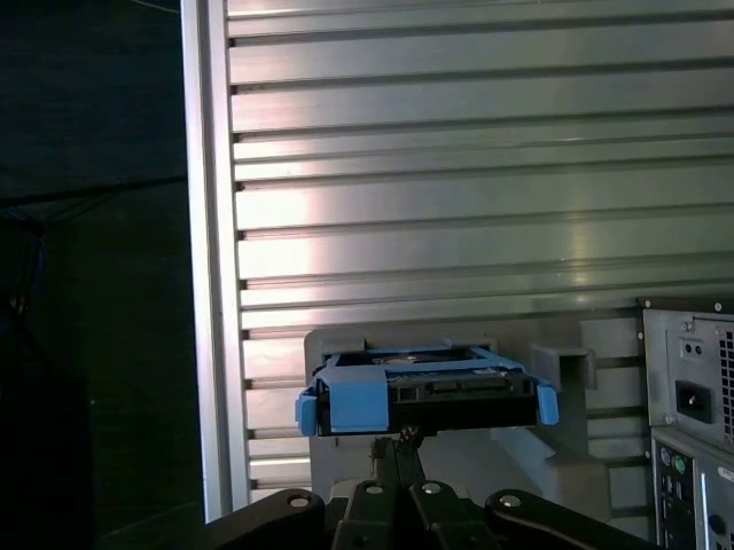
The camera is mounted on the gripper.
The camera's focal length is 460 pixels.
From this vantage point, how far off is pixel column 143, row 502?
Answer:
approx. 116.9 cm
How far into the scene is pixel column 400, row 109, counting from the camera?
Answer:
approx. 36.5 cm
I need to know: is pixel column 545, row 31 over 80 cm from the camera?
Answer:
no
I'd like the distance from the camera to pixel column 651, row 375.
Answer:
approx. 34.8 cm
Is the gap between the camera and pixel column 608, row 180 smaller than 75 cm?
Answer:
yes
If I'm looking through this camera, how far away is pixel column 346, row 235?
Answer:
approx. 36.3 cm
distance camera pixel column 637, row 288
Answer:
approx. 36.2 cm
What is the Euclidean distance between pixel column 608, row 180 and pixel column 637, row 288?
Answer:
approx. 9.0 cm
